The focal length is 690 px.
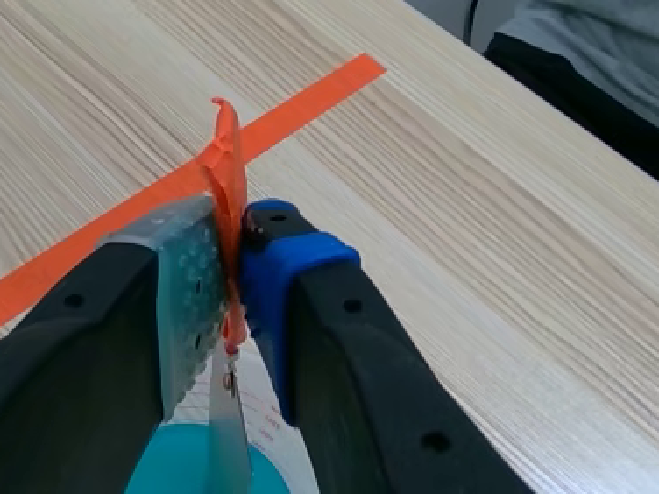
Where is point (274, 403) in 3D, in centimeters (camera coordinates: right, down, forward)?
(-2.4, 6.6, 29.4)

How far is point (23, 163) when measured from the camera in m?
0.337

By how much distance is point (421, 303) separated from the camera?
339 millimetres

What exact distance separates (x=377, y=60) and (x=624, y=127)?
0.303 m

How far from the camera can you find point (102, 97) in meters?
0.369

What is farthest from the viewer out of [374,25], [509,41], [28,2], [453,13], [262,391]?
[453,13]

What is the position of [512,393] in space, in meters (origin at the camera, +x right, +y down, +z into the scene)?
(0.084, 0.067, 0.322)

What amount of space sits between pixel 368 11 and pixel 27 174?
9.58 inches

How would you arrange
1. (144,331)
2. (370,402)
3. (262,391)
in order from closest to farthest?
(370,402) < (144,331) < (262,391)

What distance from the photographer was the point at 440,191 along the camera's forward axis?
0.378 meters

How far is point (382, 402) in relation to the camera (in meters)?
0.073

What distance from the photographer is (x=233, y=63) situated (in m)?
0.401

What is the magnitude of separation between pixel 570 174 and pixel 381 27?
0.500ft

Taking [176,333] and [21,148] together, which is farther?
[21,148]

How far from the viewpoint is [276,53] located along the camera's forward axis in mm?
413

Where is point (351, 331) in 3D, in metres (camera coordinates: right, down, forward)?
(0.003, 0.010, 0.084)

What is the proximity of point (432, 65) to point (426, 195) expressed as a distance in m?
0.105

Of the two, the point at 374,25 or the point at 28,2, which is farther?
the point at 374,25

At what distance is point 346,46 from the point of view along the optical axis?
1.402ft

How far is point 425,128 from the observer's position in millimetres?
401

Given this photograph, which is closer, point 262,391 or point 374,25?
point 262,391

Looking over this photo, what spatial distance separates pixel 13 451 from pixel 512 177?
358mm

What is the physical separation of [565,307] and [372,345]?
11.62 inches
